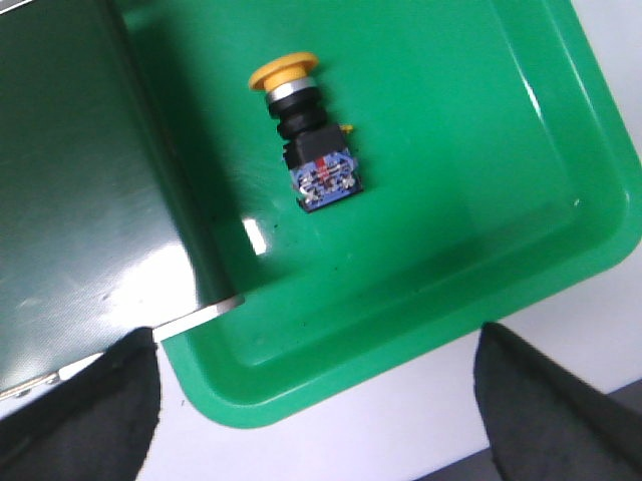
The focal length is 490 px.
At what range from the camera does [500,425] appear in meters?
0.102

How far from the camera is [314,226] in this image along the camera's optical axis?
285 millimetres

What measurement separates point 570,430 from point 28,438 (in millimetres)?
80

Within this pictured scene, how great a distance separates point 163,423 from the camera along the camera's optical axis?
28.1 cm

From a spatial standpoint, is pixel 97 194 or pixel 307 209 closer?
pixel 97 194

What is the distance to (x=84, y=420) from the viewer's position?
79 millimetres

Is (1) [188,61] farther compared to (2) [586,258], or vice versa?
(1) [188,61]

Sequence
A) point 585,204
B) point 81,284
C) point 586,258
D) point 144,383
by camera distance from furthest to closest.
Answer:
1. point 585,204
2. point 586,258
3. point 81,284
4. point 144,383

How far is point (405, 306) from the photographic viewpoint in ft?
0.910

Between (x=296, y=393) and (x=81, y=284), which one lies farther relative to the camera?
(x=296, y=393)

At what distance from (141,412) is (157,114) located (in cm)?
15.9

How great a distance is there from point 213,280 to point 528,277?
15.9cm

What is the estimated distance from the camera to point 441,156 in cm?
28.5

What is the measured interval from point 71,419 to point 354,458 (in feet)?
0.781

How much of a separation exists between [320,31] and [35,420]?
10.30 inches

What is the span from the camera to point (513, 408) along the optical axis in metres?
0.096

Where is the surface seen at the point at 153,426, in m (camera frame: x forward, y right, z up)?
(0.108, -0.036, -0.043)

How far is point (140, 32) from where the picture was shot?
28.3cm

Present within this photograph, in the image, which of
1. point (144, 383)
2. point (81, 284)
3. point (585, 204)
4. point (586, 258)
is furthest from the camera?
point (585, 204)

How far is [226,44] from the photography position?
0.287 metres

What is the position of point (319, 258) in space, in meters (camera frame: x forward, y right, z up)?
(0.284, 0.001, -0.017)

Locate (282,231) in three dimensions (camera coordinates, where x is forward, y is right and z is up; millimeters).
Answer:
(284, -20, -2)

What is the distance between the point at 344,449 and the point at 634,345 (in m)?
0.176
